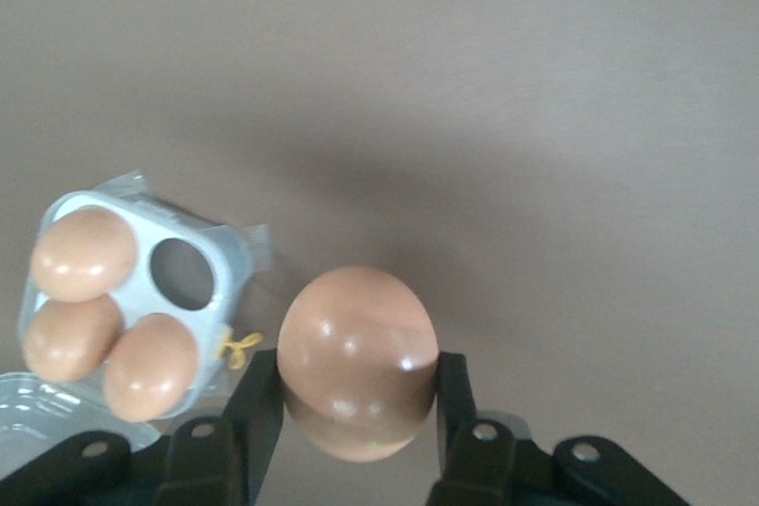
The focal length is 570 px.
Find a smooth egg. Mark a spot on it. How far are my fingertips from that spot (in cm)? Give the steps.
Where the fingertips would meet: at (362, 386), depth ~ 16.4 cm
Smooth egg: at (359, 347), depth ~ 14.7 cm
Forward = object depth - fingertip depth = 14.7 - 16.4 = -1.7 cm
Right of the fingertips ~ 0.0 cm
Down from the fingertips ~ -1.6 cm
Distance = sqrt(forward**2 + right**2 + down**2) = sqrt((-1.7)**2 + 0.0**2 + (-1.6)**2) = 2.3 cm
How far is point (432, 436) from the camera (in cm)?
30.7
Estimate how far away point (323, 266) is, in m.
0.304
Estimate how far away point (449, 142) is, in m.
0.287
